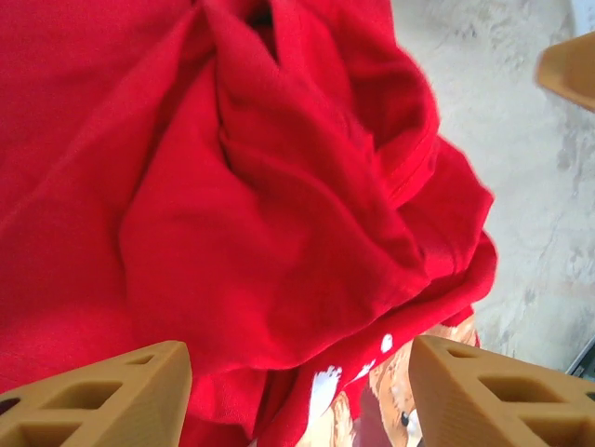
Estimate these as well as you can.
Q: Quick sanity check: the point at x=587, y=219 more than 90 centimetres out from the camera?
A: Nope.
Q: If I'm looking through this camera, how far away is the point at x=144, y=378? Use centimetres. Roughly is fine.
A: 7
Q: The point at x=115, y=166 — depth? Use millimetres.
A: 129
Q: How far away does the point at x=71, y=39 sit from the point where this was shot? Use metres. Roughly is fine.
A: 0.12
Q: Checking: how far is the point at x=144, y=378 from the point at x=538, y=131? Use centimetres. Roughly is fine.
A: 42
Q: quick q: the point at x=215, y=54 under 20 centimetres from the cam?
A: Yep.
